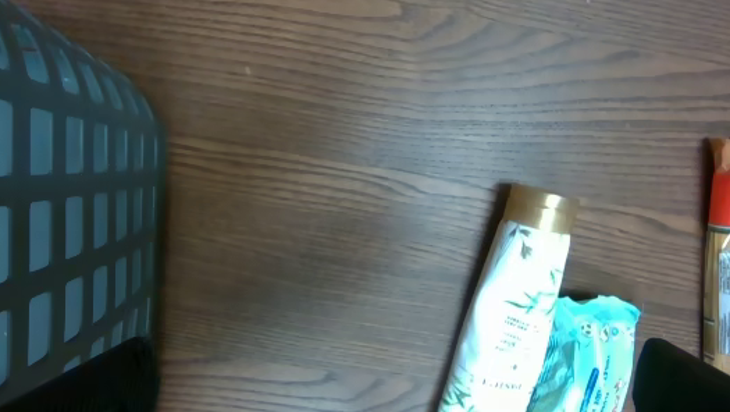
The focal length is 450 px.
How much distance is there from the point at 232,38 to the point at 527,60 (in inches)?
8.59

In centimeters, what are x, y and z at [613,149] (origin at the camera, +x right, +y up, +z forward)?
(19.3, 4.4, 33.9)

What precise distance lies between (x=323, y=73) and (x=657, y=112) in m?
0.259

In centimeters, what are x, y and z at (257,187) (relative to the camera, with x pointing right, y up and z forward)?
(-7.9, 1.4, 34.0)

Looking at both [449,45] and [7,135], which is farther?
[449,45]

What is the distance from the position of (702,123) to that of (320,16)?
30.7 cm

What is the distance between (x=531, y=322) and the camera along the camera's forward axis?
0.310m

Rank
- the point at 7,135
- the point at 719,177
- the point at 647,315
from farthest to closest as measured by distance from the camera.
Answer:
the point at 647,315 > the point at 719,177 > the point at 7,135

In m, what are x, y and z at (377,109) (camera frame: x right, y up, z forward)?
(0.010, 0.072, 0.335)

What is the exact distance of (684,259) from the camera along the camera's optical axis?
34.6cm

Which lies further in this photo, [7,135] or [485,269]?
[485,269]

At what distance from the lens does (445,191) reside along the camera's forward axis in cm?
34.1

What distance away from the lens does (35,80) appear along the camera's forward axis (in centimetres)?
17.6

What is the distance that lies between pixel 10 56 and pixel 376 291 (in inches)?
10.05

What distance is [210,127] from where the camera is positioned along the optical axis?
33.6 cm

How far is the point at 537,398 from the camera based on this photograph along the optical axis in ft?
1.093

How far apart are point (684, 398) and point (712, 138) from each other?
0.358m

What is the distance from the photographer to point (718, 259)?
33.0 centimetres

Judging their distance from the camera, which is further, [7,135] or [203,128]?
[203,128]

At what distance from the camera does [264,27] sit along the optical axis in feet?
1.083

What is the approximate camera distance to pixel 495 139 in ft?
1.107

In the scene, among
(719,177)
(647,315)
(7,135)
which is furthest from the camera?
(647,315)

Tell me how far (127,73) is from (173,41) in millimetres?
40
